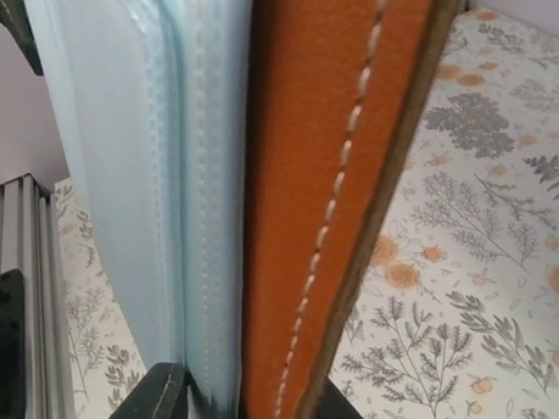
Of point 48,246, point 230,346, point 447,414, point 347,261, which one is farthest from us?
point 48,246

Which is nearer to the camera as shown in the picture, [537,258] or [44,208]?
[537,258]

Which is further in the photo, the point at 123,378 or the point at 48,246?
the point at 48,246

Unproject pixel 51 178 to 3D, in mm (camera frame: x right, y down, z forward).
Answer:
(-351, -48, 773)

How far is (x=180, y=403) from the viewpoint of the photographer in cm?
8.3

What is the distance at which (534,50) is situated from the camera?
0.71 meters

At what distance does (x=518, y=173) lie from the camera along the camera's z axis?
1.833 feet

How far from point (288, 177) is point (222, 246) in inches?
0.67

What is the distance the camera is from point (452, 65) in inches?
28.79

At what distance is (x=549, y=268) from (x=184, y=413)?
0.46 meters

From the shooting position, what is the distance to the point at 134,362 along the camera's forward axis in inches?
18.93

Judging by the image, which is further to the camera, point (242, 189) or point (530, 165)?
point (530, 165)

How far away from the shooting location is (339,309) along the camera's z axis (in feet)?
0.21

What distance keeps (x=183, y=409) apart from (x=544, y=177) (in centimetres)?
54.5

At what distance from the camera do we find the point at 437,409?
1.313 feet

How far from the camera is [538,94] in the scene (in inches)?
25.41

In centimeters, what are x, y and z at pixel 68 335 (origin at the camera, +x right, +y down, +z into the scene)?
(-21.8, 13.0, 52.2)

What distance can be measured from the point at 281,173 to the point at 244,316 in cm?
2.7

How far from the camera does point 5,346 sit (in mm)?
502

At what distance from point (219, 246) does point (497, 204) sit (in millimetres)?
513

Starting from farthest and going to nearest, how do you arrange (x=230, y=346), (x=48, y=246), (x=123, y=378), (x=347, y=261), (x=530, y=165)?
(x=48, y=246) → (x=530, y=165) → (x=123, y=378) → (x=230, y=346) → (x=347, y=261)

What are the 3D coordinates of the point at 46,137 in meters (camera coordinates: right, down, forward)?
(-0.340, -0.106, 0.733)

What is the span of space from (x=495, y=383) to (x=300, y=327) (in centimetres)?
39.2
